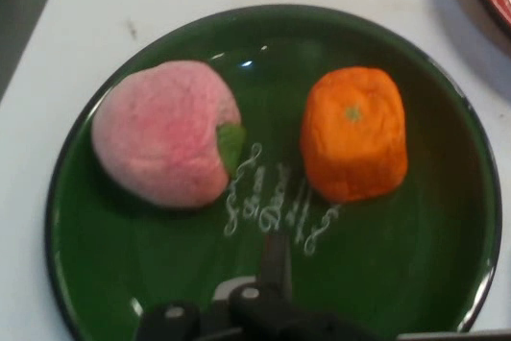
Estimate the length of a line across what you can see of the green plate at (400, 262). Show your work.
True size ≈ 22.2 cm
Edge pixels: (47, 206), (490, 152)
Size in pixels = sqrt((490 - 47)^2 + (206 - 152)^2) = 446 px
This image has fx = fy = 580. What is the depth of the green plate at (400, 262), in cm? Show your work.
Distance from the camera = focal length * true size / size in pixels = 580 * 22.2 / 446 = 28.9 cm
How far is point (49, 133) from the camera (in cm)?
33.7
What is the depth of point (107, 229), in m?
0.307
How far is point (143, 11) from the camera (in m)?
0.373
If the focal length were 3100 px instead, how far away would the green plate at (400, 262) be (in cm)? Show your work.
Distance from the camera = focal length * true size / size in pixels = 3100 * 22.2 / 446 = 154.3 cm
